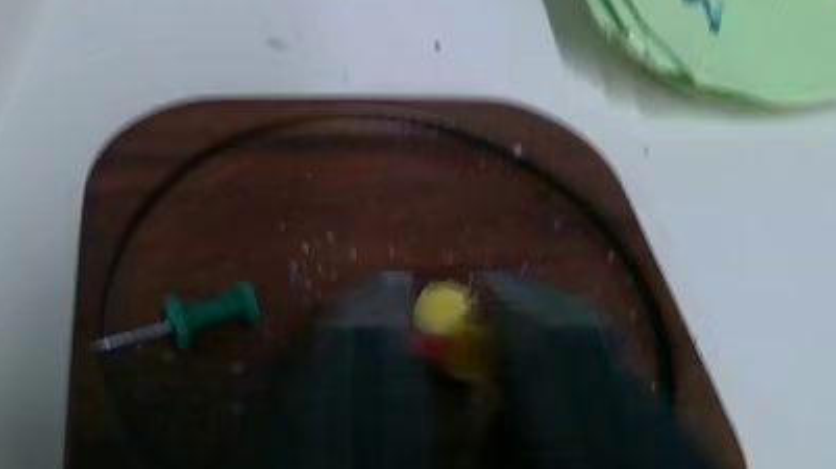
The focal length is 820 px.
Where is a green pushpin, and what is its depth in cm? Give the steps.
Position in the image: (184, 322)
Edge pixels: (105, 336), (256, 307)
Size in pixels = √((256 − 105)² + (336 − 307)²) = 154 px
Real size ≈ 2.1 cm
Depth = focal length × real size / size in pixels = 820 × 2.1 / 154 = 11.2 cm
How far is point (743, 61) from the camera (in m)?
0.179
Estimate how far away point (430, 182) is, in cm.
14.0
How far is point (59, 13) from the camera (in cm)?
17.0
